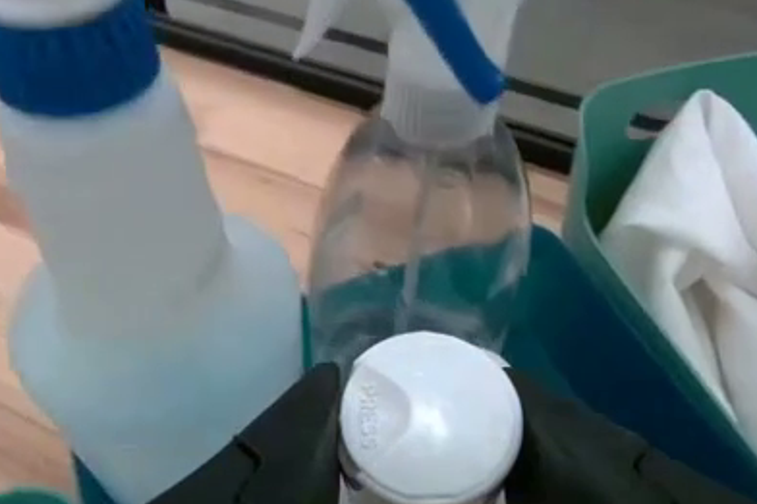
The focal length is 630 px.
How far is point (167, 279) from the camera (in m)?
0.154
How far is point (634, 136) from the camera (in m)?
0.370
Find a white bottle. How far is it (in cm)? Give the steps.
Location: (431, 420)
Opposite edges: (343, 478), (501, 489)
Size in pixels = √((501 - 343)² + (489 - 478)²) = 158 px
Real size ≈ 2.2 cm
Depth = focal length × real size / size in pixels = 630 × 2.2 / 158 = 8.8 cm
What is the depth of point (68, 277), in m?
0.149
